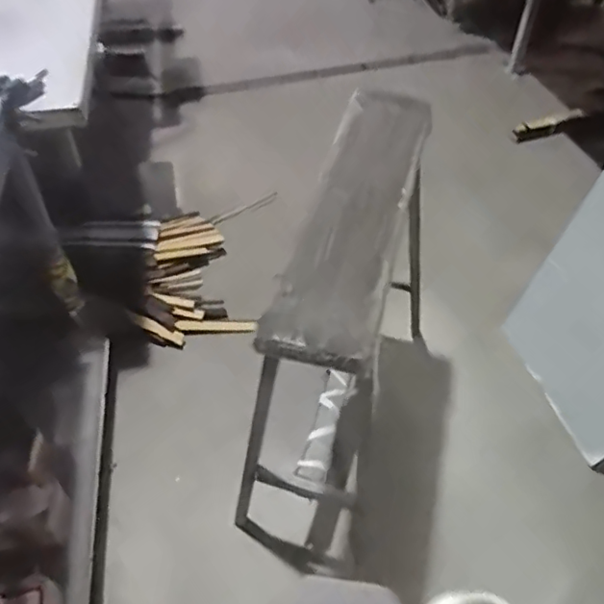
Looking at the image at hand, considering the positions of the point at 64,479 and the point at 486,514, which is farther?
the point at 486,514

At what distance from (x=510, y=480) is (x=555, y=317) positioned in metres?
0.513

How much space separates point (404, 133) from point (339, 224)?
0.350 meters

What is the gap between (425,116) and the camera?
1286mm

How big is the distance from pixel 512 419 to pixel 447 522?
387 mm

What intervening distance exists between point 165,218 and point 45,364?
0.736 meters

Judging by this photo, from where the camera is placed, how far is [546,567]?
164.6 cm

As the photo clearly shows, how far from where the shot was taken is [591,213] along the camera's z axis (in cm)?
158.1

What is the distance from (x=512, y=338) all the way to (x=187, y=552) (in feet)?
3.718

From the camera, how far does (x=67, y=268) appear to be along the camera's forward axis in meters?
1.553

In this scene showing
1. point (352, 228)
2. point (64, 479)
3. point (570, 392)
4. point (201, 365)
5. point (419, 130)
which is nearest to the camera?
point (352, 228)

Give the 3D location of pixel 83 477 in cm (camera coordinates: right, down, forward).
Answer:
(-54.3, 43.6, 142.6)

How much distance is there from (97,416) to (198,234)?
85.4 cm

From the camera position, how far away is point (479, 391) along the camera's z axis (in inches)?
71.78

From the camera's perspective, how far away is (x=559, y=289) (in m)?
1.685

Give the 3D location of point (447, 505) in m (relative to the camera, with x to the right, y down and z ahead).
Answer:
(0.463, 0.647, 1.825)

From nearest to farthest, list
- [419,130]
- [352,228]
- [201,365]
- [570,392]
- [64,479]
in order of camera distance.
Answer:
[352,228] → [419,130] → [64,479] → [570,392] → [201,365]

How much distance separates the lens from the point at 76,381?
163.6 centimetres

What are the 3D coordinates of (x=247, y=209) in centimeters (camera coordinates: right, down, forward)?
(-22.5, -38.5, 238.0)

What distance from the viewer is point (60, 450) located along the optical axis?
1.452 metres

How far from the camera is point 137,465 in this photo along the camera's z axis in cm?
163.8

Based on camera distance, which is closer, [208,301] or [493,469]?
[493,469]

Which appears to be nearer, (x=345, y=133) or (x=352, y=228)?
(x=352, y=228)
